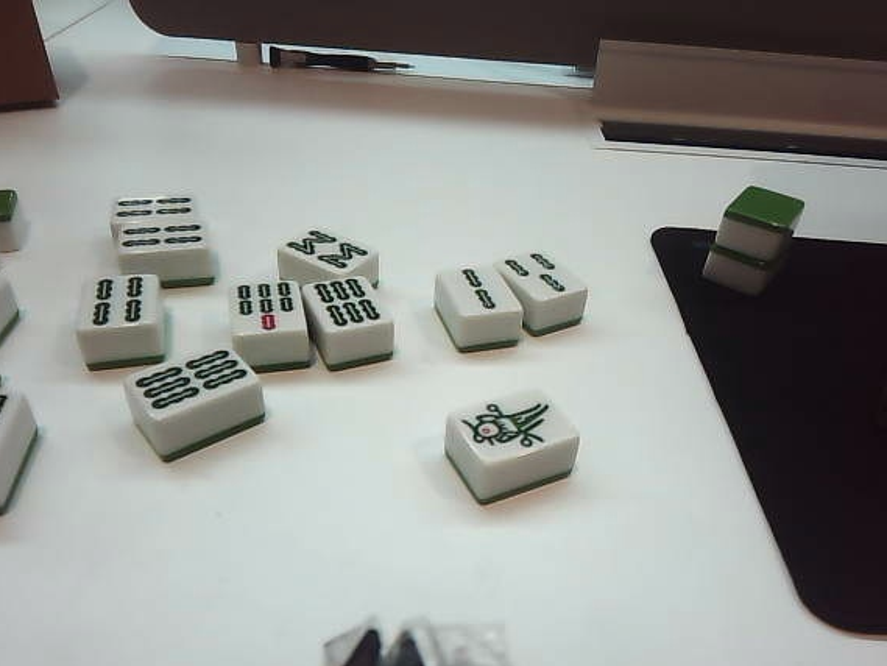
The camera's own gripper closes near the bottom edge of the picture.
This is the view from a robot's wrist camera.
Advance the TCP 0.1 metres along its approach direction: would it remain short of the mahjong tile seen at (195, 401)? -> yes
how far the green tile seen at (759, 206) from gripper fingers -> 0.36 metres
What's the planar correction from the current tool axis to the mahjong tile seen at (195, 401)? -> left by 0.09 metres; down by 0.06 metres
